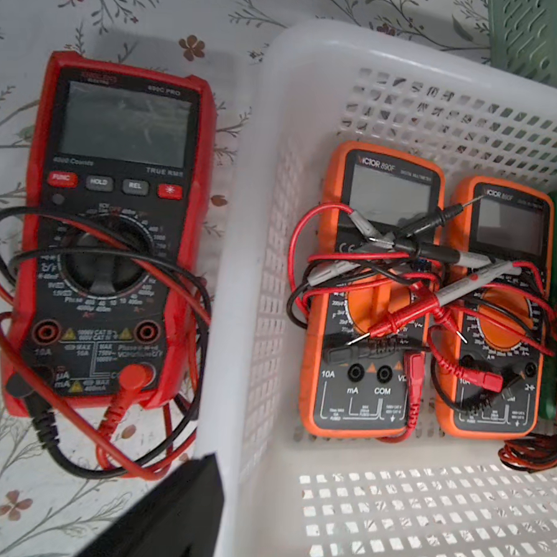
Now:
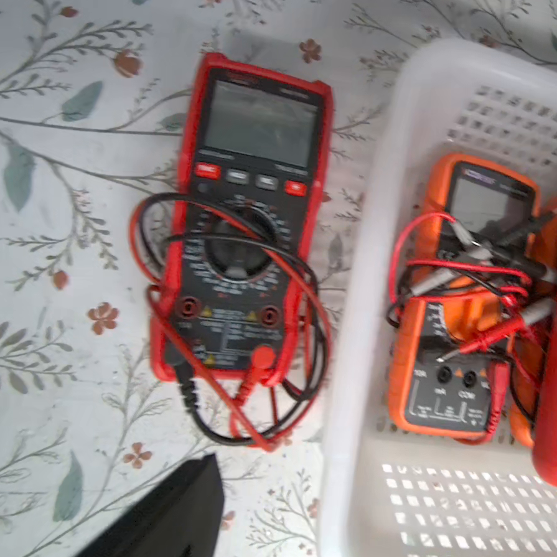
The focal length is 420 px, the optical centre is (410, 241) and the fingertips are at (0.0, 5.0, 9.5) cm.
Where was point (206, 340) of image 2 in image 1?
[70, 366]
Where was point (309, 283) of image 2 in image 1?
[193, 292]
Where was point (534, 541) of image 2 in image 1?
[473, 531]
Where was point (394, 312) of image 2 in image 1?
[300, 312]
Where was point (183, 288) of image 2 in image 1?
[39, 311]
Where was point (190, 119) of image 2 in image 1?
[40, 124]
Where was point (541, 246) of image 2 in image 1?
[453, 230]
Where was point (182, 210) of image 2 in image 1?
[34, 224]
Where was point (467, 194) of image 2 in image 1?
[365, 183]
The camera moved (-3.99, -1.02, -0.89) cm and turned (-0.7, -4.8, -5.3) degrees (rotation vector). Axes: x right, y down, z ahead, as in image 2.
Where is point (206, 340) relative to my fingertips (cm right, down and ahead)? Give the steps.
Match in image 1: (70, 366)
Lens distortion: small
With the camera's turn undone = (70, 366) rotated by (0.7, 4.8, 5.3) degrees = (117, 325)
Parallax in x = 117 − 206 = -89 px
Pixels from centre = 117 − 410 = -293 px
Depth = (focal length × move right − pixels from centre × move ahead) ÷ parallax = (420 × (-3.99) − (-293) × (-0.89)) ÷ (-89) = (-1675.8 − 260.77) ÷ (-89) = -1936.57 ÷ (-89) = 21.8 cm
Right of the camera ≈ -10.6 cm
Down from the camera ≈ 4.8 cm
From the fingertips = (right, down, depth) − fingertips = (-10.6, 4.8, 21.8) − (0.0, 5.0, 9.5) = (-10.6, -0.2, 12.3) cm
Would the fingertips close on that exact spot? no
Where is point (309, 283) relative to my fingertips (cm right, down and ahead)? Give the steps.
Match in image 1: (193, 292)
Lens distortion: small
With the camera's turn undone = (193, 292) rotated by (0.7, 4.8, 5.3) degrees = (233, 267)
Parallax in x = 233 − 309 = -76 px
Pixels from centre = 233 − 410 = -177 px
Depth = (focal length × move right − pixels from centre × move ahead) ÷ parallax = (420 × (-3.99) − (-177) × (-0.89)) ÷ (-76) = (-1675.8 − 157.53) ÷ (-76) = -1833.33 ÷ (-76) = 24.1 cm
Right of the camera = (x − centre x) × depth ÷ focal length = (309 − 410) × 24.1 ÷ 420 = -5.8 cm
Down from the camera = (y − centre y) × depth ÷ focal length = (283 − 241) × 24.1 ÷ 420 = 2.4 cm
From the fingertips = (right, down, depth) − fingertips = (-5.8, 2.4, 24.1) − (0.0, 5.0, 9.5) = (-5.8, -2.6, 14.6) cm
Would the fingertips close on that exact spot? no
